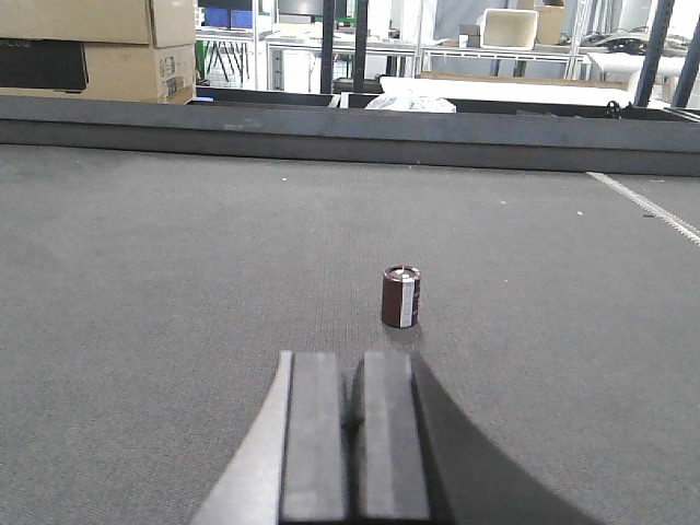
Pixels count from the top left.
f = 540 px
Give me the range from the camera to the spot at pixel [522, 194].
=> 76.3 cm
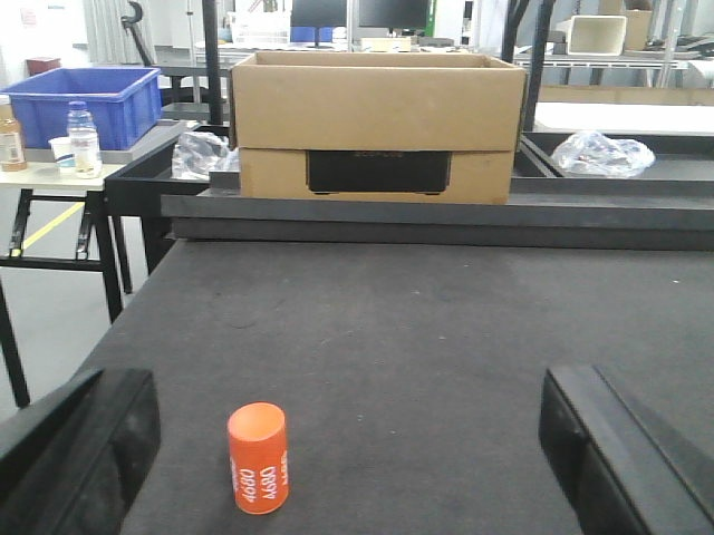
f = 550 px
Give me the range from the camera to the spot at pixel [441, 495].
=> 48.3 cm
